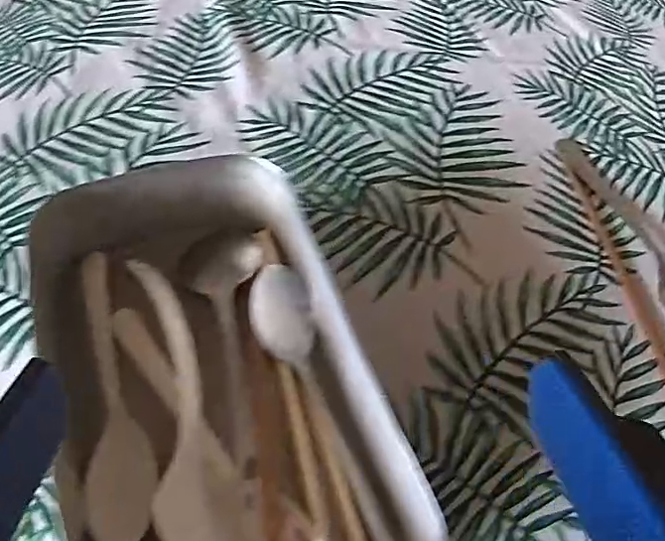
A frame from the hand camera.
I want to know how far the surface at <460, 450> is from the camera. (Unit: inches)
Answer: approximately 10.4 inches
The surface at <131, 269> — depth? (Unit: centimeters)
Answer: approximately 28.9 centimeters
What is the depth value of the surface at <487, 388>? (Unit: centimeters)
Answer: approximately 28.4 centimeters
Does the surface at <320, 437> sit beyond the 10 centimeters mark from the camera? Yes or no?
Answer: yes
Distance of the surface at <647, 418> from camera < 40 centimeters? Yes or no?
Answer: yes
